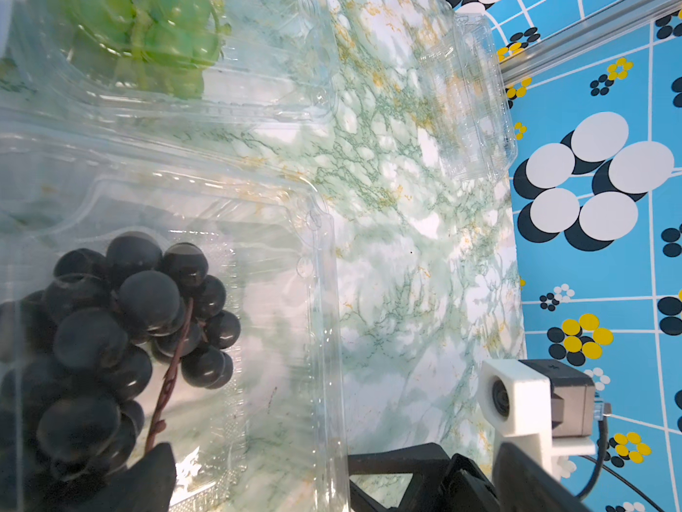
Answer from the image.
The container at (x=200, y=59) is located 18.9 cm from the end effector's fingertips.
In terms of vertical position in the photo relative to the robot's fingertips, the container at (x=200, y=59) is further up.
